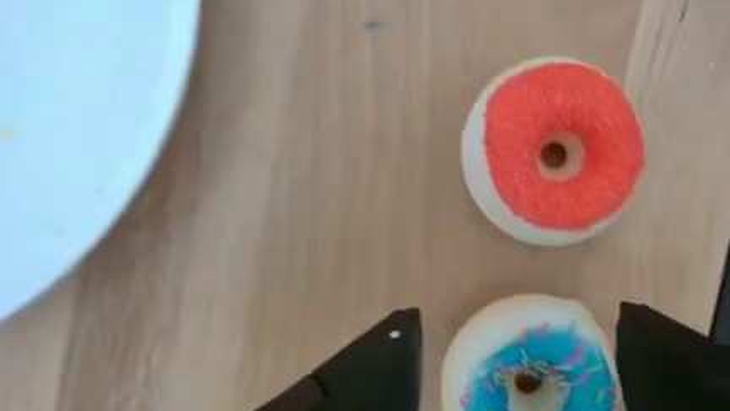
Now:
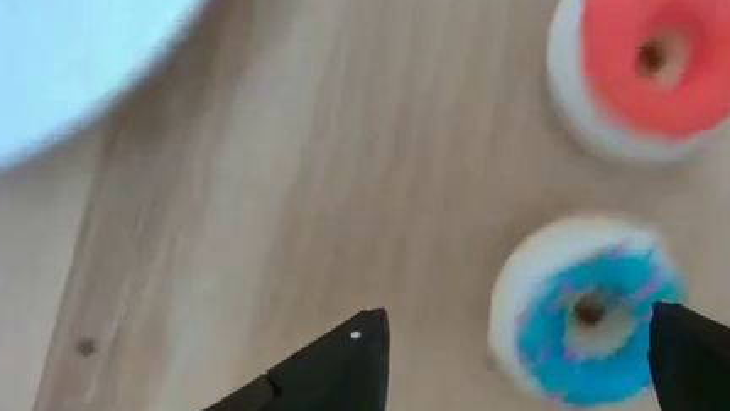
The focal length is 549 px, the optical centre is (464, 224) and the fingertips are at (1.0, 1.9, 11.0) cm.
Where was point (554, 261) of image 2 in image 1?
[490, 342]
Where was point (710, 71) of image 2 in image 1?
[604, 166]
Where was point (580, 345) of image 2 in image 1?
out of view
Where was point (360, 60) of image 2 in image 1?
[301, 181]
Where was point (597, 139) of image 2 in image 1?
[515, 231]
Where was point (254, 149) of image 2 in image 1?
[215, 270]
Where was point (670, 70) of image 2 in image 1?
[569, 167]
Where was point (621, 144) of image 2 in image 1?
[536, 234]
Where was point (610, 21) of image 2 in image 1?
[511, 133]
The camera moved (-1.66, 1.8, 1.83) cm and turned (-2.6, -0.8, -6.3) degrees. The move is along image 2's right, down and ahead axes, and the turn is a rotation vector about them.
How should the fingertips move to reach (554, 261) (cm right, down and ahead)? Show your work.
Same point in image 1: (490, 342)
Lens distortion: small
Corrected for the turn = (490, 342) rotated by (2.6, 0.8, 6.3) degrees = (486, 319)
Shift in x = 486 − 554 = -68 px
Pixels from centre = 486 − 464 = 22 px
Depth = (focal length × move right − pixels from centre × move ahead) / shift = (549 × (-1.66) − 22 × 1.83) / (-68) = (-911.34 − 40.26) / (-68) = -951.6 / (-68) = 14.0 cm
Right of the camera = (x − centre x) × depth / focal length = (554 − 464) × 14.0 / 549 = 2.3 cm
Down from the camera = (y − centre y) × depth / focal length = (261 − 224) × 14.0 / 549 = 0.9 cm
From the fingertips = (right, down, depth) − fingertips = (2.3, 0.9, 14.0) − (1.0, 1.9, 11.0) = (1.3, -1.0, 3.0) cm
If I closed now, would that point be between the fingertips? no
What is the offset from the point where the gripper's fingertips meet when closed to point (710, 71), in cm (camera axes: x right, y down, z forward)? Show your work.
Same point in image 1: (604, 166)
Lens distortion: small
Corrected for the turn = (604, 166) rotated by (2.6, 0.8, 6.3) degrees = (620, 157)
Shift in x = 620 − 710 = -90 px
Pixels from centre = 620 − 464 = 156 px
Depth = (focal length × move right − pixels from centre × move ahead) / shift = (549 × (-1.66) − 156 × 1.83) / (-90) = (-911.34 − 285.48) / (-90) = -1196.82 / (-90) = 13.3 cm
Right of the camera = (x − centre x) × depth / focal length = (710 − 464) × 13.3 / 549 = 6.0 cm
Down from the camera = (y − centre y) × depth / focal length = (71 − 224) × 13.3 / 549 = -3.7 cm
From the fingertips = (right, down, depth) − fingertips = (6.0, -3.7, 13.3) − (1.0, 1.9, 11.0) = (5.0, -5.6, 2.3) cm
If I closed now, would that point be between the fingertips? no
